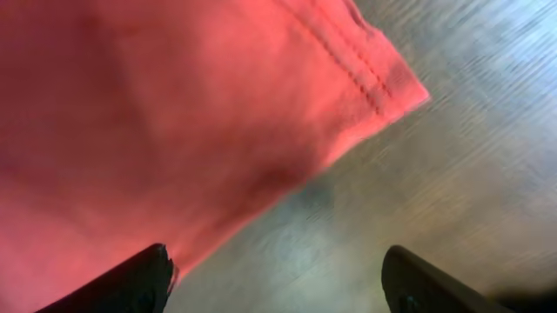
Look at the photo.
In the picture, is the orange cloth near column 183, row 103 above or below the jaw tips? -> The orange cloth near column 183, row 103 appears above the jaw tips in the picture.
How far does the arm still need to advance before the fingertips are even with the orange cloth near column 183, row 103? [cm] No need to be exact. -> 3 cm.
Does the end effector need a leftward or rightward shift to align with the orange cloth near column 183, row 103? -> Left for the orange cloth near column 183, row 103.
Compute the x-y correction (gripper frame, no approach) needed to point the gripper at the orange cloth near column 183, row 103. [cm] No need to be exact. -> Go 3 cm left and 4 cm up.
